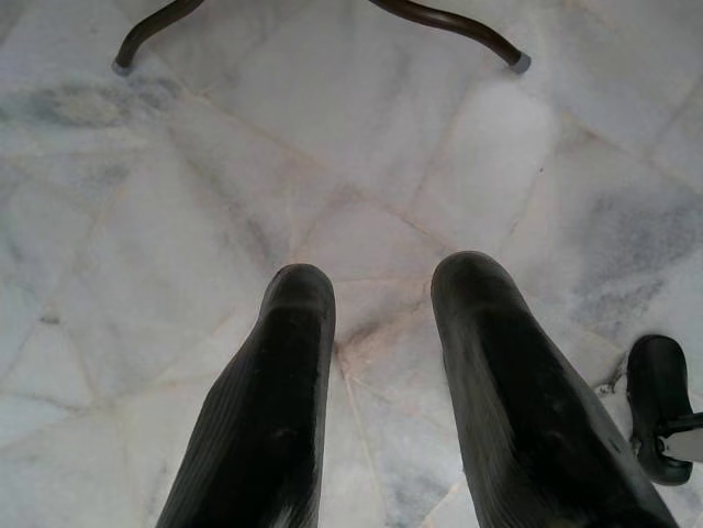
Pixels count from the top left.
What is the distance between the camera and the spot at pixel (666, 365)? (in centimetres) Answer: 58.2cm
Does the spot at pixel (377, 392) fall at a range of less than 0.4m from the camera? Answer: No
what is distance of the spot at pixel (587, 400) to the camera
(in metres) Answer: 0.062m
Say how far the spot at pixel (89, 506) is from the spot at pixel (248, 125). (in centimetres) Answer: 64.6cm
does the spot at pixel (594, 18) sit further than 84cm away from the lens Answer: No
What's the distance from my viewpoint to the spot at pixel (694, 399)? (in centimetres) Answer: 60.2cm
